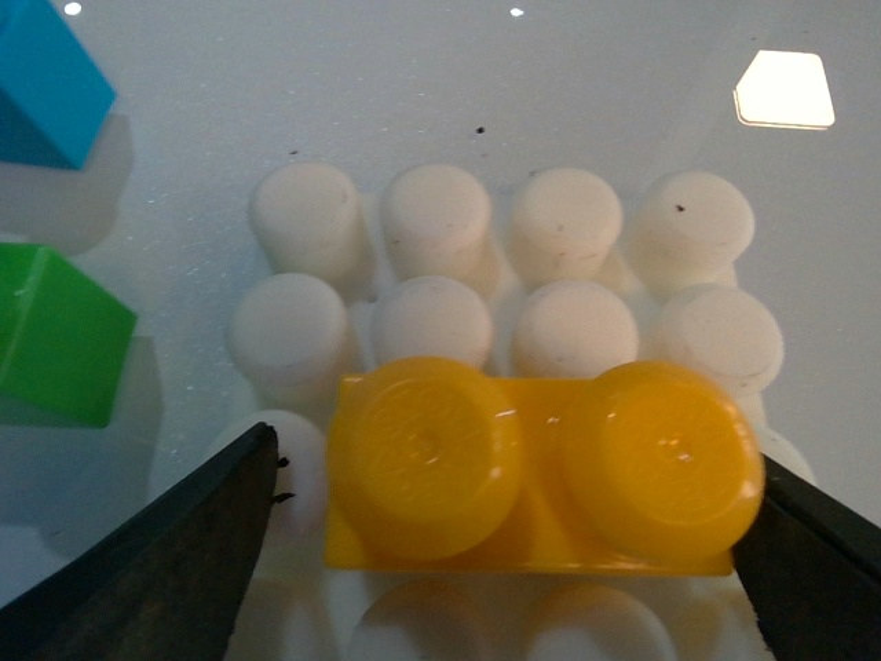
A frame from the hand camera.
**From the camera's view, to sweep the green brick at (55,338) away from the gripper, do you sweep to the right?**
no

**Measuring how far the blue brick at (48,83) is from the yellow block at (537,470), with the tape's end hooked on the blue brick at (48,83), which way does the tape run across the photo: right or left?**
right

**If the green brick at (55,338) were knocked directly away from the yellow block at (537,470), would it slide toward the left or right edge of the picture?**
left

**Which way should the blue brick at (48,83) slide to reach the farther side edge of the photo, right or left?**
right

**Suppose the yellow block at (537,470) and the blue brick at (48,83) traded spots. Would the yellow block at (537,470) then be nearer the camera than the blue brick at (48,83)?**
no

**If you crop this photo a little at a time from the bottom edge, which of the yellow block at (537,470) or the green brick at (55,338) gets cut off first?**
the yellow block

